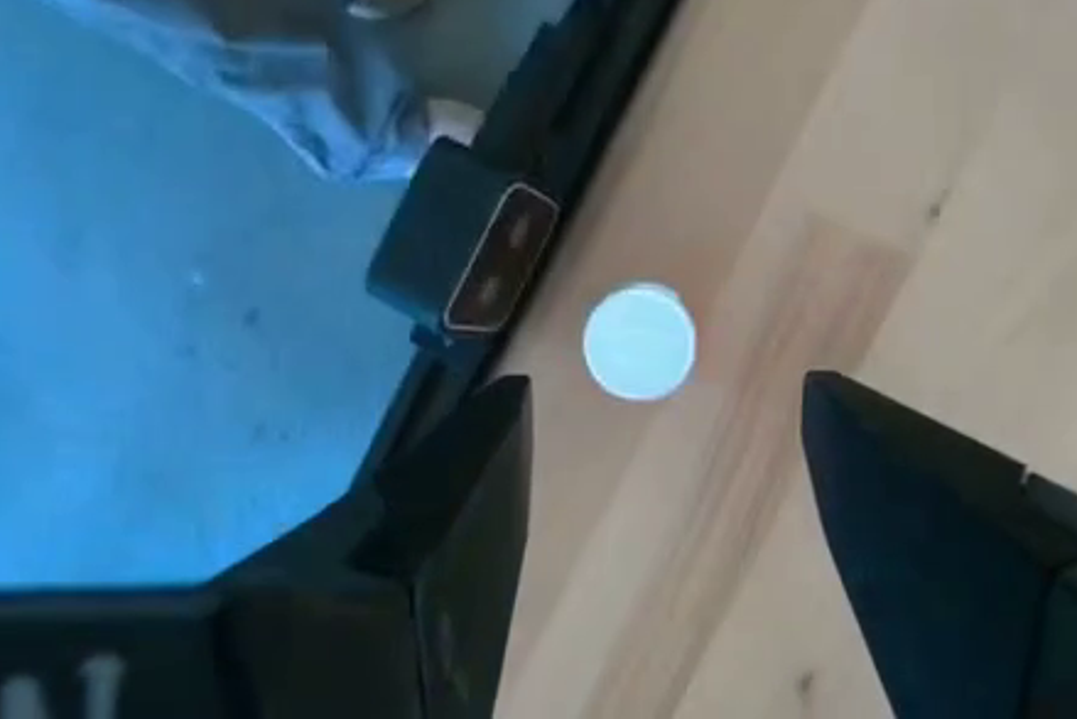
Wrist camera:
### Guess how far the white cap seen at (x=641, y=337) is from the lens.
It's roughly 18.9 cm from the lens.

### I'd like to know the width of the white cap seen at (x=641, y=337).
Close to 2.6 cm.

